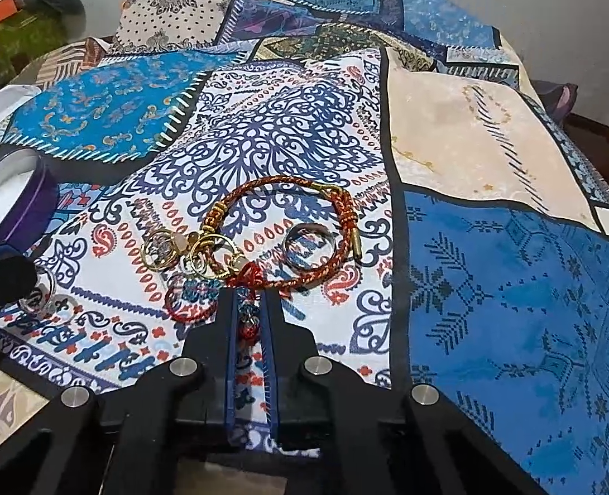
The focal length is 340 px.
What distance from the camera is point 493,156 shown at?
21.0 centimetres

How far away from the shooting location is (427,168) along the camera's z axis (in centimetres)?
18.9

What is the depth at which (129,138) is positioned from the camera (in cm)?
24.9

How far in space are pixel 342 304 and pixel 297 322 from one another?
0.018 metres

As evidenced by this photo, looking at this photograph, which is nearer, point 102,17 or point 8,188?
point 8,188

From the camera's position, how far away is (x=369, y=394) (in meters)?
0.075

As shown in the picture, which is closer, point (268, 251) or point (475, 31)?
point (268, 251)

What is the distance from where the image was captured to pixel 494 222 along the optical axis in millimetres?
155

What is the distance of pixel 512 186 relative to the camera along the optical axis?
18.5cm

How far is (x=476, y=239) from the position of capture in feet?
0.484

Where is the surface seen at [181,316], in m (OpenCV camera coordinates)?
(-0.045, 0.026, 0.120)

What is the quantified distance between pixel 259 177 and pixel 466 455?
0.140 meters

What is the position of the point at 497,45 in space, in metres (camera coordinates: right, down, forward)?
(0.397, -0.367, 0.508)

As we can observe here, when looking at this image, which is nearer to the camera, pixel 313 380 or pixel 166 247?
pixel 313 380

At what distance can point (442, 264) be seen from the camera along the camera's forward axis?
0.138 metres

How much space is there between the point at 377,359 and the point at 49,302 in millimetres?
133

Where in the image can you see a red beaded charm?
(248, 318)

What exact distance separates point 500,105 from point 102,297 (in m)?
0.349
